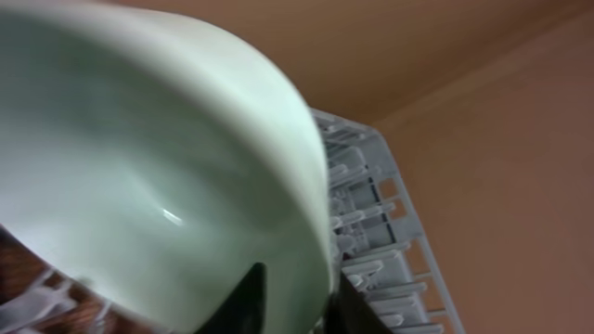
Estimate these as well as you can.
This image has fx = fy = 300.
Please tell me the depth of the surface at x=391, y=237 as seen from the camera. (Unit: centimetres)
44.9 centimeters
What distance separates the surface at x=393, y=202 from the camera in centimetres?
45.5 centimeters
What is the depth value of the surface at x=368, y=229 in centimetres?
46.2 centimeters
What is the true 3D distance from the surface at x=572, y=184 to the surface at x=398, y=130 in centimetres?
25.4 centimeters
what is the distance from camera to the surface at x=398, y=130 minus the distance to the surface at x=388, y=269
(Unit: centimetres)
11.3 centimeters
